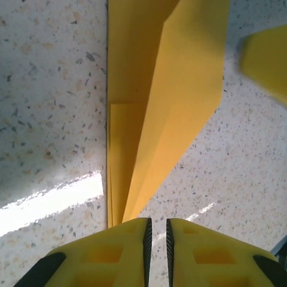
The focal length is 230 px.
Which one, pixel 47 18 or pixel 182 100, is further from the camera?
pixel 182 100

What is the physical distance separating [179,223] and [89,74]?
82 millimetres

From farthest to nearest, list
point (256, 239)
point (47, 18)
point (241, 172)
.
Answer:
point (256, 239)
point (241, 172)
point (47, 18)

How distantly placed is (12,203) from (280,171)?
27.3 cm

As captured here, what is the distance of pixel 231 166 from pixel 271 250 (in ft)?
0.612

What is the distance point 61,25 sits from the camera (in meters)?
0.105

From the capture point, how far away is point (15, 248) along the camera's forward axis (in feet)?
0.378

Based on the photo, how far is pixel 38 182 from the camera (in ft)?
0.376

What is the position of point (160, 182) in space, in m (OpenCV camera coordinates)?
(0.012, 0.027, 0.160)

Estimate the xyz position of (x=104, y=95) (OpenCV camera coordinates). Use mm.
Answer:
(-20, -25, 124)

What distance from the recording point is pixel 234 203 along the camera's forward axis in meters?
0.222

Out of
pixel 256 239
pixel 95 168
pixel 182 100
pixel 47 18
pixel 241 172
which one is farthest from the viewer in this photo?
pixel 256 239

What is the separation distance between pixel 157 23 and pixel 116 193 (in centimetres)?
10.2

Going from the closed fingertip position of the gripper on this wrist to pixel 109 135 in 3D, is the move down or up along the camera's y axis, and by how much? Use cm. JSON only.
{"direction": "up", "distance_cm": 3.9}

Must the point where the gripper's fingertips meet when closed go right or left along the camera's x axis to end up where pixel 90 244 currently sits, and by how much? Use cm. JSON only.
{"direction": "left", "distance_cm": 2.2}

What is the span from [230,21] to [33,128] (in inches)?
5.93

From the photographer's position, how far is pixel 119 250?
7.0 cm

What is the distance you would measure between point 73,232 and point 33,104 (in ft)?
0.237

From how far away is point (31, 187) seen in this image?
0.373 ft

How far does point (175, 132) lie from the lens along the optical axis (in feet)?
0.518

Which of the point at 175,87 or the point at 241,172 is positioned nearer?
the point at 175,87

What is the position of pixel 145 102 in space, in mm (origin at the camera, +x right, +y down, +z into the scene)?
(1, -24, 138)

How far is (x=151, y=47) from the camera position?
13.3cm

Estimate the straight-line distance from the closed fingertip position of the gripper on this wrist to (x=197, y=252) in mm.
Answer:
27

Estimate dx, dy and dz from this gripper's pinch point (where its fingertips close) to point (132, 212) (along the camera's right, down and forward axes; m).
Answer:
(-0.013, 0.010, 0.057)

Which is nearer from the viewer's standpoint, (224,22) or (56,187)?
(56,187)

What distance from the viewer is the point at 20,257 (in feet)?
0.386
